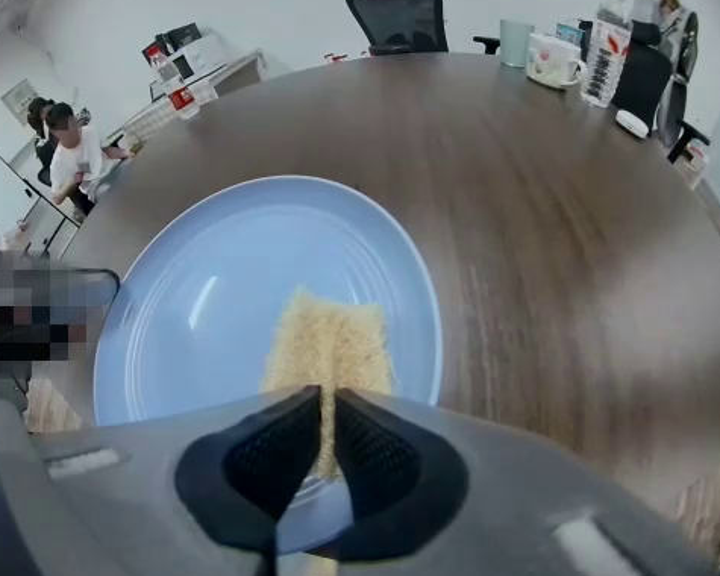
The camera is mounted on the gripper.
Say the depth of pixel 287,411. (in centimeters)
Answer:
Approximately 8.0 cm.
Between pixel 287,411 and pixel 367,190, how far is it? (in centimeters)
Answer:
The distance is about 18.7 cm.
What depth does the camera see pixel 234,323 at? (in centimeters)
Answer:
Somewhere near 15.0 cm.
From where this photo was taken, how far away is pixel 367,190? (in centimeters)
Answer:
Maybe 20.1 cm.
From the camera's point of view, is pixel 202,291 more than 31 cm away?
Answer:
no
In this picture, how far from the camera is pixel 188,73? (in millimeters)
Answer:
I'd say 943 mm.
